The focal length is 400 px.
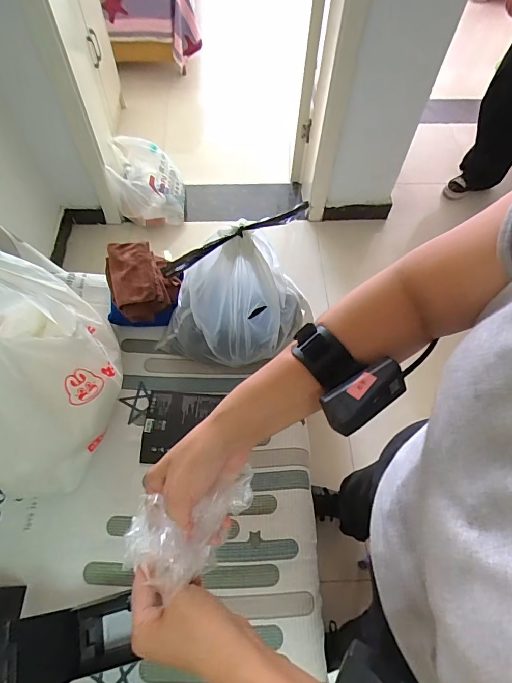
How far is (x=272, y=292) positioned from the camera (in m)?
0.833

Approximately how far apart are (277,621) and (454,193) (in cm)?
196.7

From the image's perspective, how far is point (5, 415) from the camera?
0.675 metres

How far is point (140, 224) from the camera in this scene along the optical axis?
1706mm

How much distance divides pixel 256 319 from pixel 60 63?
993 mm

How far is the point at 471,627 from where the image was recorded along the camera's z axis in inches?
8.29

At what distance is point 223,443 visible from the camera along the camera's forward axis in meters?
0.340

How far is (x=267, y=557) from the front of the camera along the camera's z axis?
2.535 ft

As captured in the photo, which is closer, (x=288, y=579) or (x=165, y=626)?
(x=165, y=626)

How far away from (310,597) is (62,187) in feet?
5.192

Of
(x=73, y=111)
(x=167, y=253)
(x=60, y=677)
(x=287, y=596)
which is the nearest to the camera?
(x=60, y=677)

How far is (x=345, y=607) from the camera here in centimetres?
111.4

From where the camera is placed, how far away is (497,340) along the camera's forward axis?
0.773 feet

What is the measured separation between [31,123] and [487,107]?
68.87 inches

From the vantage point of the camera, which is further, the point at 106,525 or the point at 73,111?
the point at 73,111

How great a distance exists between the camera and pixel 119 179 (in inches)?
59.47

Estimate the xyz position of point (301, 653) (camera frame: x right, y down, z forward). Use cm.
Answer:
(7.8, 53.7, 69.7)

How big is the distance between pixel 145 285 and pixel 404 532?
75.8 centimetres

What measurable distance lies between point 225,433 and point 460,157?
2.182 metres

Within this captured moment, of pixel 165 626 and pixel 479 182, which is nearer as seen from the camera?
pixel 165 626

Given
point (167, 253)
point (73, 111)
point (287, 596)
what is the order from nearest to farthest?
point (287, 596)
point (73, 111)
point (167, 253)

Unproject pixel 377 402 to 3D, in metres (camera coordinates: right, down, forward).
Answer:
(0.095, 0.047, 0.316)

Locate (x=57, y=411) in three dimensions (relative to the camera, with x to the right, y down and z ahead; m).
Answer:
(-0.356, 0.126, 0.726)
